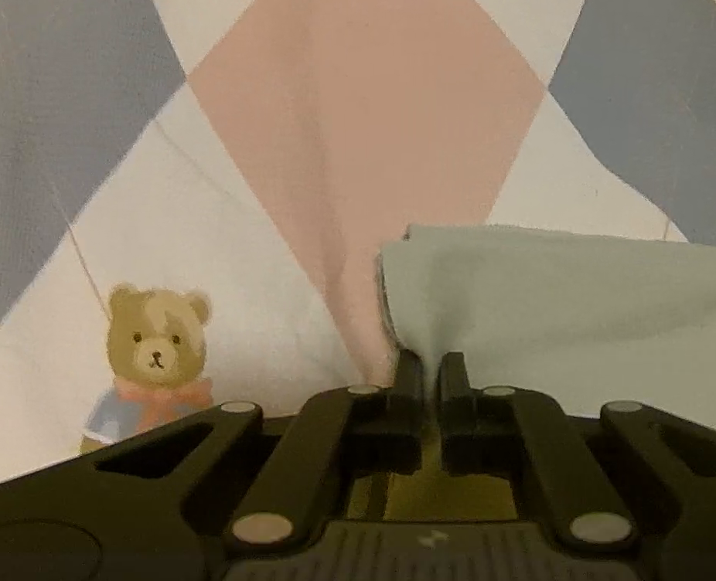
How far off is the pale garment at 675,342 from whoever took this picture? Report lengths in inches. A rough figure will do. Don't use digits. Six inches.
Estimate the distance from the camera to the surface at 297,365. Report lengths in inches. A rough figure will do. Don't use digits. Seven inches.
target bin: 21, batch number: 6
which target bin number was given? the target bin is 21.
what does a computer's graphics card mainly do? it handles the work of drawing images and video for the screen.
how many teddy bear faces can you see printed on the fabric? there's one teddy bear face.
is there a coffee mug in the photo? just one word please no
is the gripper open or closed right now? closed, pinching some cloth
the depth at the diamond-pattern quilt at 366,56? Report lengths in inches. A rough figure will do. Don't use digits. Eight inches.
